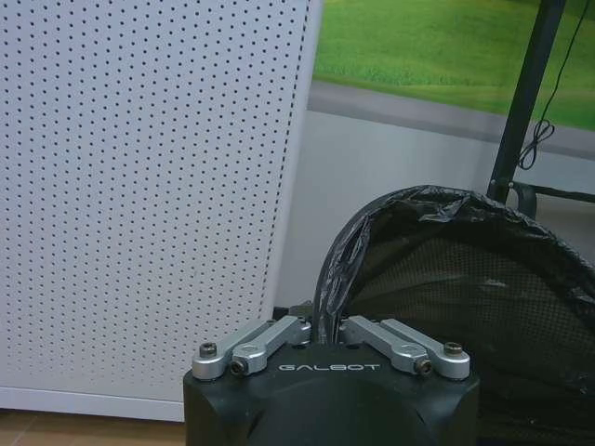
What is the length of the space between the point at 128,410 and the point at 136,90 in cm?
54.8

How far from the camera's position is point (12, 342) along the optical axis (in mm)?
605

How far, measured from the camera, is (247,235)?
0.596m

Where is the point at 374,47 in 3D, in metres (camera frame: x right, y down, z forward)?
(0.212, -0.509, 1.031)

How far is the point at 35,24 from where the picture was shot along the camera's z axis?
504 millimetres

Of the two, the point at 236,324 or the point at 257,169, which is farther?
the point at 236,324

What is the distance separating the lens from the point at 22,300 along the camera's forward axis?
590 millimetres

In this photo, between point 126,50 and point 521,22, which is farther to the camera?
point 521,22

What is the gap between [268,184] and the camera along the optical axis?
1.906 ft

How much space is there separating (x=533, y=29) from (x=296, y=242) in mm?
863

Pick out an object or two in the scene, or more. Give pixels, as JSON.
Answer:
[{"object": "black bag liner", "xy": [390, 209]}, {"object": "bin", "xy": [465, 308]}]

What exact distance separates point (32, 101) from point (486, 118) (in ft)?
3.684

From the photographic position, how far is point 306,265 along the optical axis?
117.1cm

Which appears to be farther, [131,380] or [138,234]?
[131,380]

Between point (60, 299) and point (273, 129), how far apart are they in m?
0.444

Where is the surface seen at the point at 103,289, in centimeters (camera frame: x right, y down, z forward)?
(-32.1, 10.2, 59.7)

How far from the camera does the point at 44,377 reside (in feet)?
2.047

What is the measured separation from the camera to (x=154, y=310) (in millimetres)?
612
